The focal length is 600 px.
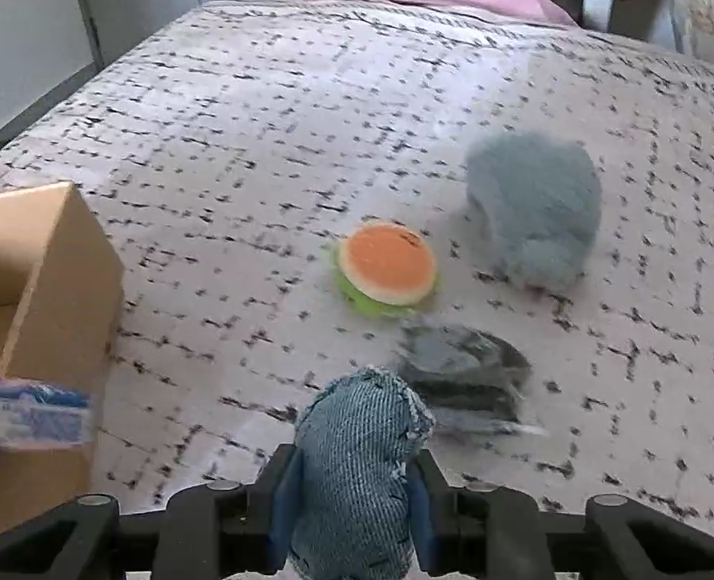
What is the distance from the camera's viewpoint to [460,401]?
255mm

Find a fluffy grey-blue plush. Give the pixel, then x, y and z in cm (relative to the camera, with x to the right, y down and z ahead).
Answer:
(538, 206), at (9.6, -4.5, 30.4)

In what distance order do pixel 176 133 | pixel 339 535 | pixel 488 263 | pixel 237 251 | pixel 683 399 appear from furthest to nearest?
pixel 176 133
pixel 237 251
pixel 488 263
pixel 683 399
pixel 339 535

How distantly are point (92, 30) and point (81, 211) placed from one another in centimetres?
160.7

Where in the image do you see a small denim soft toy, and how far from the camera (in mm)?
(358, 470), 126 mm

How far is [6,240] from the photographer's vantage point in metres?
0.330

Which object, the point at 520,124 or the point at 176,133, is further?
the point at 176,133

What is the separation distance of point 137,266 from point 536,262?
10.30 inches

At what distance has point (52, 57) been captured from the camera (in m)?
1.485

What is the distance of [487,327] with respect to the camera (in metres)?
0.324

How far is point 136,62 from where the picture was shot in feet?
1.996

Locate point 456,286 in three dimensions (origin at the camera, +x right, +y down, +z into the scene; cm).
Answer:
(5.8, -0.2, 34.6)

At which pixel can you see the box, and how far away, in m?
[50,270], 0.270 m

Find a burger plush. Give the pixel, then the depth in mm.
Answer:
(388, 270), 323 mm

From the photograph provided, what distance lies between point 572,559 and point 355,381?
0.232 feet

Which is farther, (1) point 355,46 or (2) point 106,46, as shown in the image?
(2) point 106,46

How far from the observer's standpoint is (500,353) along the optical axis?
0.881ft

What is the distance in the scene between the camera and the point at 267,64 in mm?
577

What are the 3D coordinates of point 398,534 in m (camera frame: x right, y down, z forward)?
(0.009, 0.052, 0.121)

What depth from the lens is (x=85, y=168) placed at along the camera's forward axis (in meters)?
0.480

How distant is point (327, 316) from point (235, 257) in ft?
0.284
